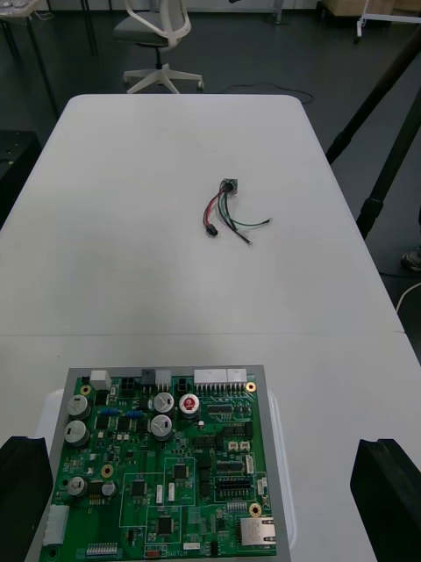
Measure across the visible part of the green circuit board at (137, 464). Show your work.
Real span ≈ 17.1 cm
Edge pixels: (59, 467), (264, 461)
Span in pixels = √((264 - 59)² + (467 - 461)²) = 205 px
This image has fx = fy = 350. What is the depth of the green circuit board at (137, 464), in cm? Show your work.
Distance = focal length × real span / span in pixels = 350 × 17.1 / 205 = 29.2 cm
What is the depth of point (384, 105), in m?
2.851
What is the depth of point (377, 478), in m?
0.086
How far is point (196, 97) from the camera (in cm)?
110.1
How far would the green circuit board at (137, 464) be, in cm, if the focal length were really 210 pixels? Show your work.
Distance = focal length × real span / span in pixels = 210 × 17.1 / 205 = 17.5 cm
